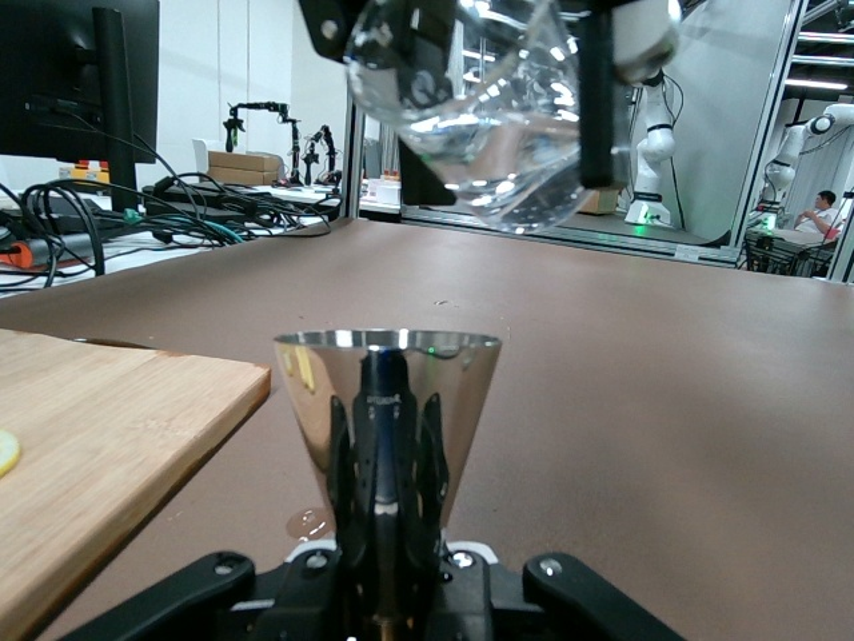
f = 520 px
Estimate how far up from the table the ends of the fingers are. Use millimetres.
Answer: 42
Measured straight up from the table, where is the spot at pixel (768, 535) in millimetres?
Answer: 0
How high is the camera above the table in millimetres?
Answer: 150
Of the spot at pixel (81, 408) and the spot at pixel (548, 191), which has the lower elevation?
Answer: spot at pixel (81, 408)
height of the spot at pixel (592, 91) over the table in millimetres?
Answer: 184
